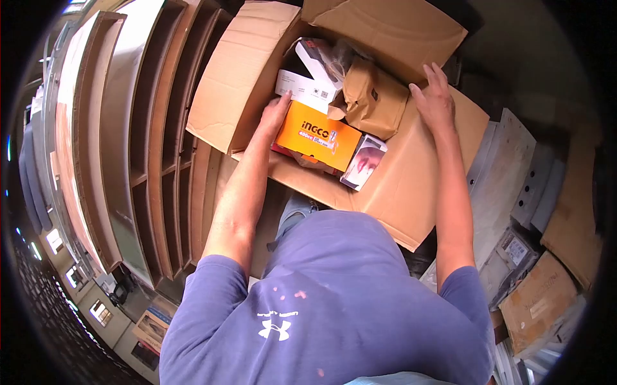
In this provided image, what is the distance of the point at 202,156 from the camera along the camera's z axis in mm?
708

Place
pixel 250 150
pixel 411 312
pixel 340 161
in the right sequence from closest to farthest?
pixel 411 312, pixel 250 150, pixel 340 161

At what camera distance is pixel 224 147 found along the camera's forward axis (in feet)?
1.554

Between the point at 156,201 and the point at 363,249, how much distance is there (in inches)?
27.12

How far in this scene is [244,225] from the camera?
0.327 metres

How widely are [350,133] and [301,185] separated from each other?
202mm

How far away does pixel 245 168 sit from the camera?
0.373 meters

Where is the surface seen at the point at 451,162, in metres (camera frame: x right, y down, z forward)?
(0.278, -0.056, 0.304)

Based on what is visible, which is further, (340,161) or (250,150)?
(340,161)

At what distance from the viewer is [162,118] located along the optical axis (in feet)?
1.459

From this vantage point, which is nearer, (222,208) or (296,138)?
(222,208)

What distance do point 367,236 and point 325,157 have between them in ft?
0.910

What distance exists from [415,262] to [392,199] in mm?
797

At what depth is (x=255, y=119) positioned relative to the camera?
1.657 feet

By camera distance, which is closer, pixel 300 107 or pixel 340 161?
pixel 300 107

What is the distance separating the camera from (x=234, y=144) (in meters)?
0.485

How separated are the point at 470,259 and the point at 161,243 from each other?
39.85 inches

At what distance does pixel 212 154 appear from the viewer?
2.417ft

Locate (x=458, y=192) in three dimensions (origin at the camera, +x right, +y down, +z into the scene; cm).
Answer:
(29.1, 0.2, 30.2)

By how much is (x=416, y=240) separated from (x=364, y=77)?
0.470m

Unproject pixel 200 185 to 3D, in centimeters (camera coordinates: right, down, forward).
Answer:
(-46.1, -2.7, 75.9)

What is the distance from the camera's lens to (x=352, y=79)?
18.70 inches

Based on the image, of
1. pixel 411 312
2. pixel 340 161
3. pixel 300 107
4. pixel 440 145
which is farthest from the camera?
pixel 340 161
